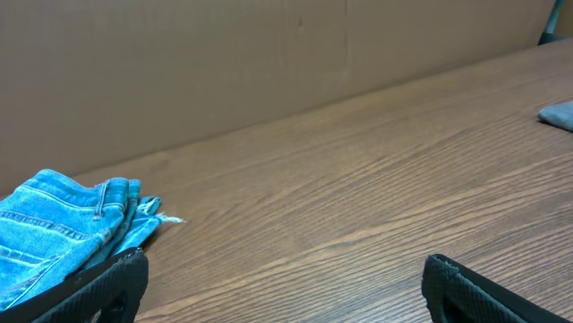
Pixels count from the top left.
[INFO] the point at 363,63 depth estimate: 64.6 cm
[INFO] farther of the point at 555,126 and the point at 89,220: The point at 555,126
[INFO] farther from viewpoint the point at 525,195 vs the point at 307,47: The point at 307,47
